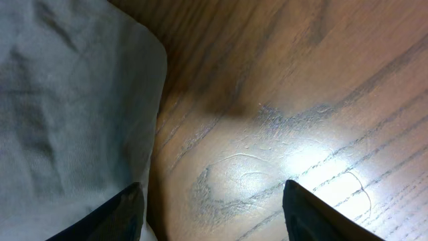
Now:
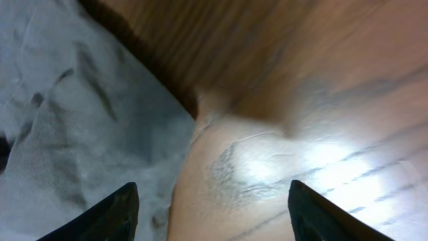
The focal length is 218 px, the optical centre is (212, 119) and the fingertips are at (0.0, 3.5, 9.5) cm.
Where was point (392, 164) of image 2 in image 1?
[343, 173]
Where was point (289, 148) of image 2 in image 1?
[257, 166]
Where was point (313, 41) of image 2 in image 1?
[266, 76]
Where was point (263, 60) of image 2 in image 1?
[227, 93]
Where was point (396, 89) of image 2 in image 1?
[335, 113]
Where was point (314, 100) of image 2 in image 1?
[272, 124]
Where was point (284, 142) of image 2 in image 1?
[252, 162]
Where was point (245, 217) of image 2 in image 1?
[226, 232]
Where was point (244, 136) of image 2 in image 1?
[217, 159]
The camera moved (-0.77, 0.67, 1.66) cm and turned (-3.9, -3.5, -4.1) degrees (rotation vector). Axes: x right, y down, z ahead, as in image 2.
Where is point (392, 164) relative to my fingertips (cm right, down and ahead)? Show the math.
In image 1: (343, 173)
Lens distortion: small
With the camera's turn undone = (343, 173) rotated by (3.9, 3.5, 4.1) degrees = (356, 169)
Disparity in x = 356 - 392 = -36 px
Pixels from centre = 356 - 212 = 144 px
Depth = (focal length × move right - pixels from centre × move ahead) / disparity = (218 × (-0.77) - 144 × 1.66) / (-36) = (-167.86 - 239.04) / (-36) = -406.9 / (-36) = 11.3 cm
Right of the camera ≈ 9.5 cm
Down from the camera ≈ 2.4 cm
Offset = (right, down, depth) - fingertips = (9.5, 2.4, 11.3) - (0.0, 3.5, 9.5) = (9.5, -1.1, 1.8) cm
Between the fingers? no
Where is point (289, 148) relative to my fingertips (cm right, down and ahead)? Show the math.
In image 1: (257, 166)
Lens distortion: small
With the camera's turn undone = (257, 166) rotated by (3.9, 3.5, 4.1) degrees = (267, 155)
Disparity in x = 267 - 289 = -22 px
Pixels from centre = 267 - 212 = 55 px
Depth = (focal length × move right - pixels from centre × move ahead) / disparity = (218 × (-0.77) - 55 × 1.66) / (-22) = (-167.86 - 91.3) / (-22) = -259.16 / (-22) = 11.8 cm
Right of the camera = (x - centre x) × depth / focal length = (289 - 212) × 11.8 / 218 = 4.2 cm
Down from the camera = (y - centre y) × depth / focal length = (148 - 119) × 11.8 / 218 = 1.6 cm
Offset = (right, down, depth) - fingertips = (4.2, 1.6, 11.8) - (0.0, 3.5, 9.5) = (4.2, -1.9, 2.3) cm
Between the fingers? no
